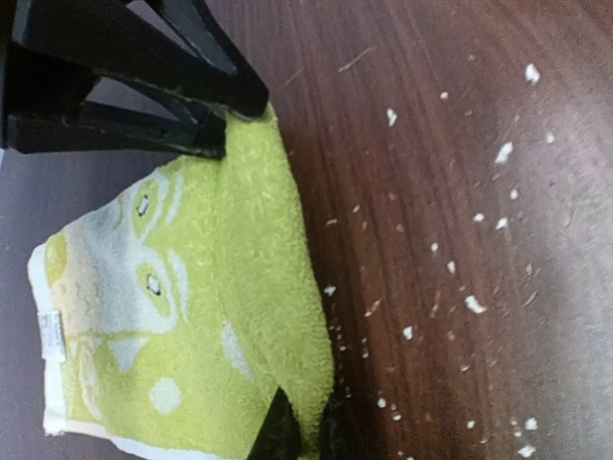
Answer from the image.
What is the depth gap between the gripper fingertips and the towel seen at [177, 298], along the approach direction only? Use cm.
approximately 4.5 cm
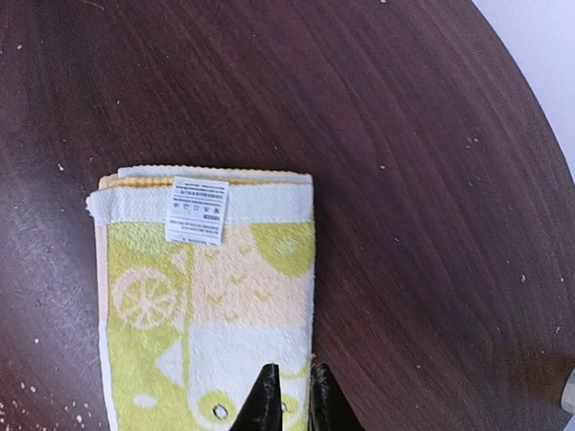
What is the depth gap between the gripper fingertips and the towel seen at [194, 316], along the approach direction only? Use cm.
approximately 5.7 cm
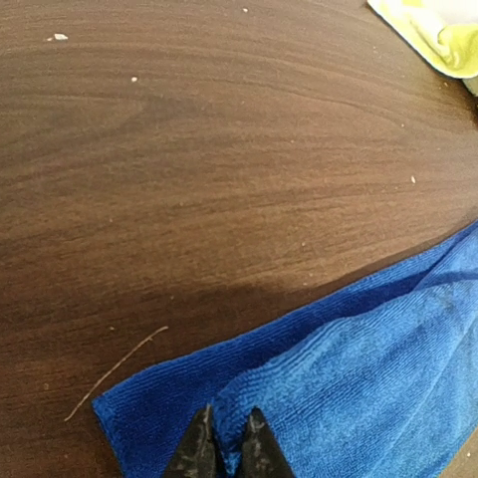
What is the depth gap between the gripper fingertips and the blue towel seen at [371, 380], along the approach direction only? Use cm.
approximately 3.5 cm
